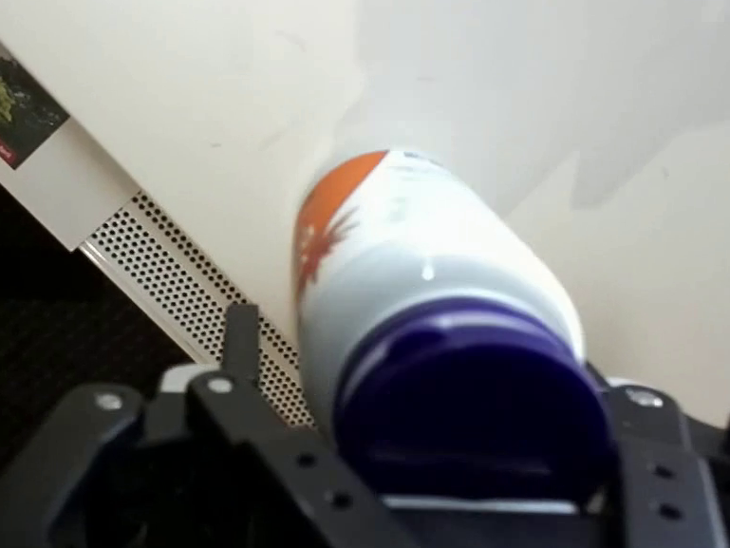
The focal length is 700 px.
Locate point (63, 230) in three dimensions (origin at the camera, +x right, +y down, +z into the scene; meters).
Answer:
(-0.162, -0.024, 0.357)

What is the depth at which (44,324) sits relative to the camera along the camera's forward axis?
40.97 inches

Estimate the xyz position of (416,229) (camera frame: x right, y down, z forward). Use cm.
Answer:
(1.0, -0.9, 13.9)

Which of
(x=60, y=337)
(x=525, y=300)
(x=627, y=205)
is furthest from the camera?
(x=60, y=337)

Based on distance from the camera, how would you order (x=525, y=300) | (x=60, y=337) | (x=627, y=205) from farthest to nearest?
(x=60, y=337) > (x=627, y=205) > (x=525, y=300)

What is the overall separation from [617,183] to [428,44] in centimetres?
6.1

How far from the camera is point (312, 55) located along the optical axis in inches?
6.73

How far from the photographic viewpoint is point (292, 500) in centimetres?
8.7

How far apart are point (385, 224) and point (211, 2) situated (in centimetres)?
7.1

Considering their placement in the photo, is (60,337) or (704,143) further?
(60,337)

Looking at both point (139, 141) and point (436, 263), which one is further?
point (139, 141)

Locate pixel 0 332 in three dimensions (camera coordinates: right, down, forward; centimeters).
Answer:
(-57.3, 9.3, 103.4)

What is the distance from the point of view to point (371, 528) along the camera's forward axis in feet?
0.270

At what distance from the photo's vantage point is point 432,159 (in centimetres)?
18.2

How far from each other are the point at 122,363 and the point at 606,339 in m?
1.006

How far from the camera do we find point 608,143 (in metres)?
0.185

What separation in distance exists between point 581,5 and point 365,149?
60mm

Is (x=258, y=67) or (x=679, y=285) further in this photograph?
(x=679, y=285)

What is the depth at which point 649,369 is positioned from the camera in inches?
8.28

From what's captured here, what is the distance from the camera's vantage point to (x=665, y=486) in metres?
0.100

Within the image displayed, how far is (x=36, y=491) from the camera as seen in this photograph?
0.087 meters

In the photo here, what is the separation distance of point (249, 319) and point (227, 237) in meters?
0.044

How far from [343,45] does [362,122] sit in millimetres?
20
